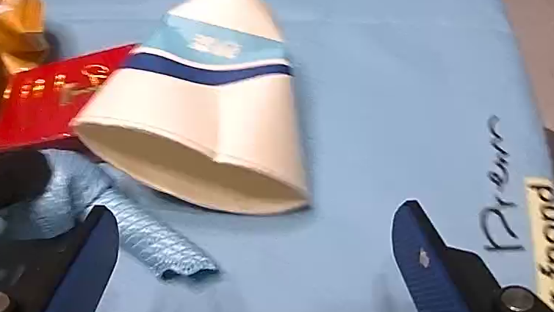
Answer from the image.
Operator: At what distance from the camera does the cloth near 148,240 appear? Don't use digits. If it isn't there, say absent.
Robot: six inches
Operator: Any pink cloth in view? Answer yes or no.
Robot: no
